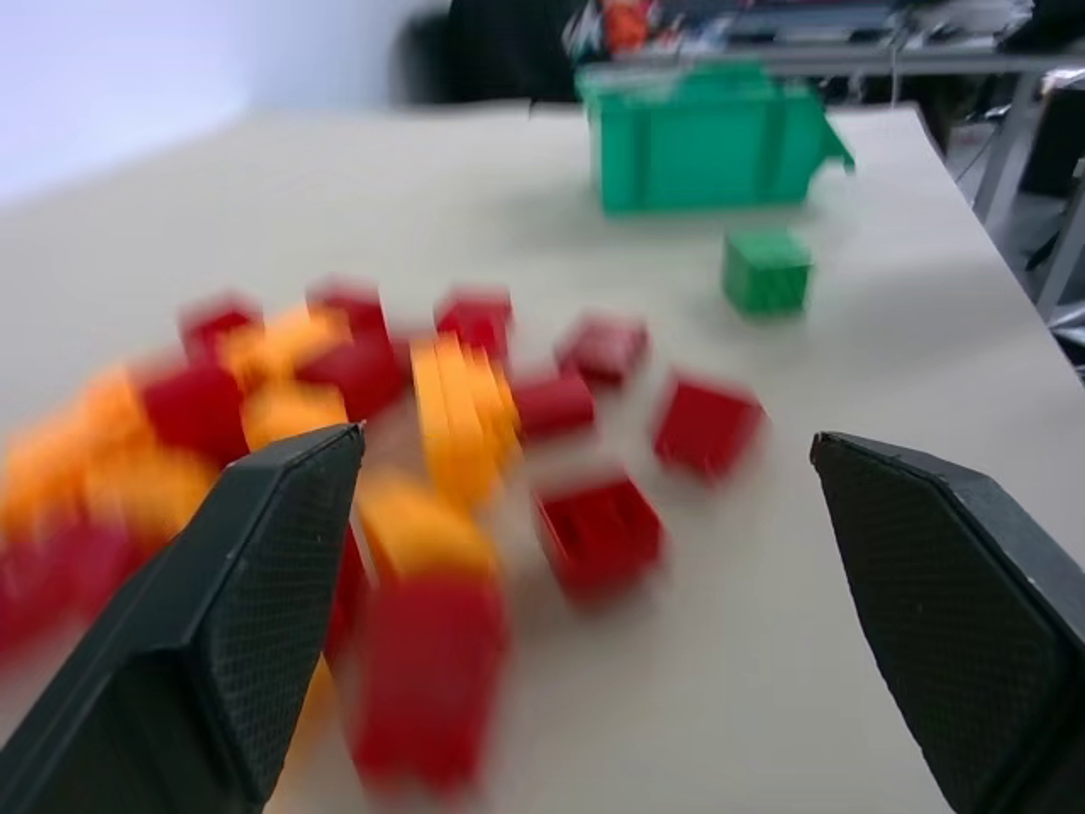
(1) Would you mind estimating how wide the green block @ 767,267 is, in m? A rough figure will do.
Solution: 0.04 meters
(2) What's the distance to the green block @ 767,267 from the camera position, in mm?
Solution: 316 millimeters
